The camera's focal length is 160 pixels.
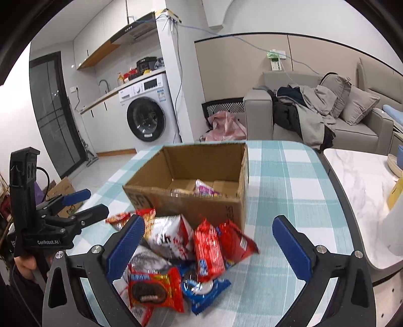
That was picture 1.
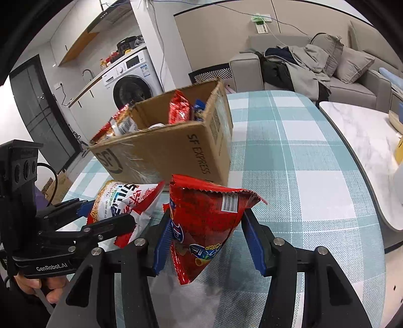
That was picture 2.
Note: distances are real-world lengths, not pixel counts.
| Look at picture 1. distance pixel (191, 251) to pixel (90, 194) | 20.6 cm |
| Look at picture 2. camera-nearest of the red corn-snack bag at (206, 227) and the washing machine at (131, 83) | the red corn-snack bag |
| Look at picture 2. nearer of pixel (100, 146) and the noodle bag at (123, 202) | the noodle bag at (123, 202) |
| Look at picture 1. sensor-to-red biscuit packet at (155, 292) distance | 14.4 cm |
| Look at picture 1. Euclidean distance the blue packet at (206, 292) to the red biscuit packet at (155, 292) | 6.6 cm |
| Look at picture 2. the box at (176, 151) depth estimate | 15.5 cm |
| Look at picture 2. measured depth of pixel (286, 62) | 74.9 cm |
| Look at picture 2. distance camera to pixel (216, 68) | 141.4 cm |
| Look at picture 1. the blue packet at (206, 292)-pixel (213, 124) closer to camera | the blue packet at (206, 292) |
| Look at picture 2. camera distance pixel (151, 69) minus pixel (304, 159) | 89.5 cm |
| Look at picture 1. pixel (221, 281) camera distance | 16.9 cm |
